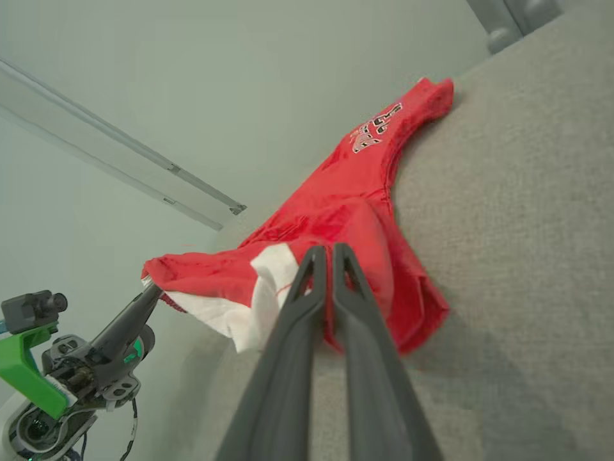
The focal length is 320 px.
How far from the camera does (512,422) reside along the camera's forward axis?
0.387ft

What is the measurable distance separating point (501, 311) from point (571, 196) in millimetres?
65

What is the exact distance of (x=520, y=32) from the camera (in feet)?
1.433

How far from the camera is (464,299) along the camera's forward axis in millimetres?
160

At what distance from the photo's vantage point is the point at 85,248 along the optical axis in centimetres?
85.3

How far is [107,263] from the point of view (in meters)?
0.870

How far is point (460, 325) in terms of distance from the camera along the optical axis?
0.508ft

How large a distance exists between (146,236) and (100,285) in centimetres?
17.9

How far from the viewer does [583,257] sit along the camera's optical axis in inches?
4.96

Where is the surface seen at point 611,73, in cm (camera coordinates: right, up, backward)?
(16.7, 8.6, -15.9)

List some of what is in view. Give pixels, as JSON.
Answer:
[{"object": "garment", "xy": [345, 218]}]

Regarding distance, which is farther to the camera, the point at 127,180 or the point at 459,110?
the point at 127,180

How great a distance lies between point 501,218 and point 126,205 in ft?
3.303

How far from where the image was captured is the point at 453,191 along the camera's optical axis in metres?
0.208

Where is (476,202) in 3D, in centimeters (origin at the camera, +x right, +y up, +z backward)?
(10.3, 1.7, -18.7)

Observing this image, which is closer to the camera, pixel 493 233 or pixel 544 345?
pixel 544 345

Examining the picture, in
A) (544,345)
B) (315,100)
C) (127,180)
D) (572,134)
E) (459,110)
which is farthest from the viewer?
(127,180)
